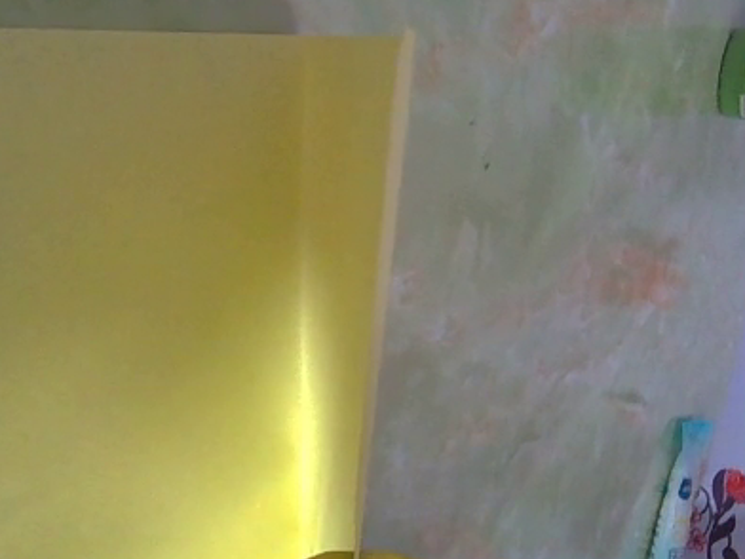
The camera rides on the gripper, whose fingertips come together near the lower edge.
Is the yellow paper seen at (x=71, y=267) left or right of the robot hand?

left

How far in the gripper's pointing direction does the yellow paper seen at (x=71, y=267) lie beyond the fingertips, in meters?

0.04 meters

